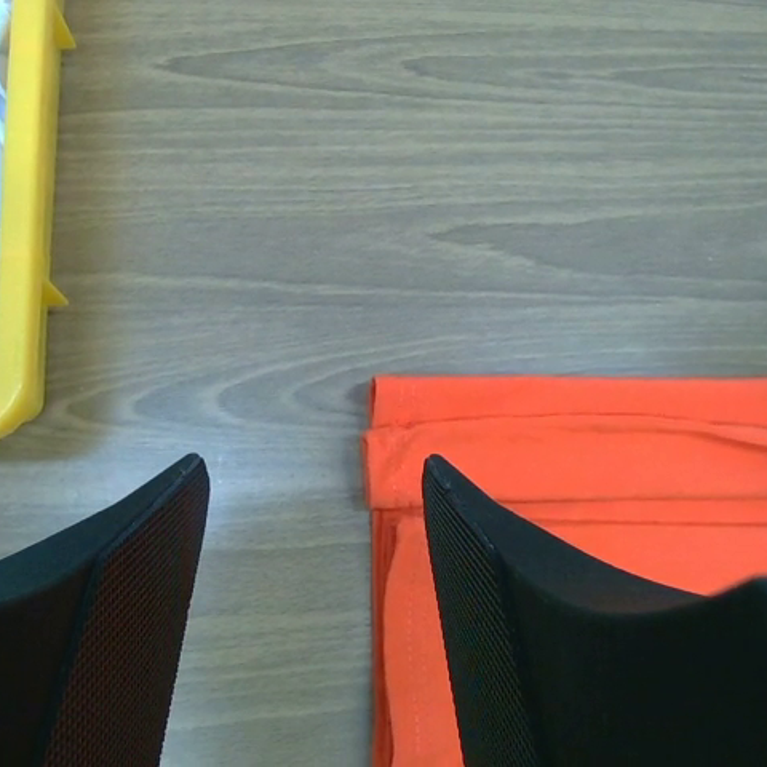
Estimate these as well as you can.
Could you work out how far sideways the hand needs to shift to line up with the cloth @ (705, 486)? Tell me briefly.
I'd say 6.9 inches to the right.
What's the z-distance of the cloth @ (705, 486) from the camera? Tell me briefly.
Its depth is about 11.2 inches.
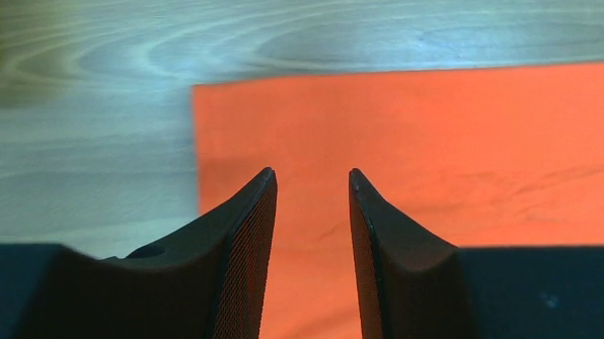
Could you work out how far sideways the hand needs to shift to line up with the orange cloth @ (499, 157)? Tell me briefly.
I'd say 4.5 inches to the right.
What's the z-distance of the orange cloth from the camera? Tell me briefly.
Its depth is about 9.8 inches.
